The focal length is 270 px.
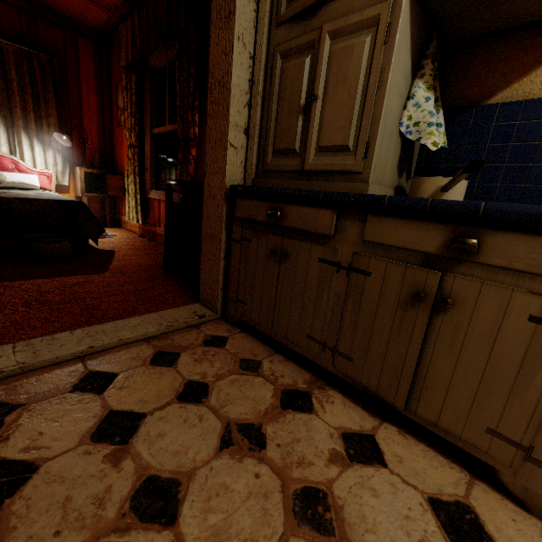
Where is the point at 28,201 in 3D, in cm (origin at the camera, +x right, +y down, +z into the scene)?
(-234, -67, 262)

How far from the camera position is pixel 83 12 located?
12.1ft

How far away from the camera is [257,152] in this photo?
1.54 metres

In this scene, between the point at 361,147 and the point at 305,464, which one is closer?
the point at 305,464

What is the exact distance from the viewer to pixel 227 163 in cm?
147

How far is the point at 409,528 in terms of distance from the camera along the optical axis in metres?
0.68

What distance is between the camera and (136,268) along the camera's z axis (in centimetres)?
252

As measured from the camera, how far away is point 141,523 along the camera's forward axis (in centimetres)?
63

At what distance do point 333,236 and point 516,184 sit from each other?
0.83 m

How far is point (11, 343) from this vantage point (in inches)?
46.8

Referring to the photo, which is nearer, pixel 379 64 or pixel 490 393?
pixel 490 393

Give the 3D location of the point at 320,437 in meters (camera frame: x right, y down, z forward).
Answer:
(0.17, 0.57, 0.92)

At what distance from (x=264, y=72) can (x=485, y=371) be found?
1634 millimetres

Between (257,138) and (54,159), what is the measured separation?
13.7ft

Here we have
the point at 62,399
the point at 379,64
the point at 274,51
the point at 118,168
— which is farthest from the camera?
the point at 118,168

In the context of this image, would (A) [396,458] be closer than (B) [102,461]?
No

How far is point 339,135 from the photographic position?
1163 mm

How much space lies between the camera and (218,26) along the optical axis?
1.39 metres

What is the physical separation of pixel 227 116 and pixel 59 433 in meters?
1.49

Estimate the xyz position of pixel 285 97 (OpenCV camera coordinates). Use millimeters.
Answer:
(74, -860, 1346)

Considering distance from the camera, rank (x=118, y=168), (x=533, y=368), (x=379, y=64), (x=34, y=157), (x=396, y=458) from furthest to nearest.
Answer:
1. (x=118, y=168)
2. (x=34, y=157)
3. (x=379, y=64)
4. (x=396, y=458)
5. (x=533, y=368)

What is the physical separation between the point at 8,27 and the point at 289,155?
4839 mm

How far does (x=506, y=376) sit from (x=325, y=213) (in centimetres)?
75
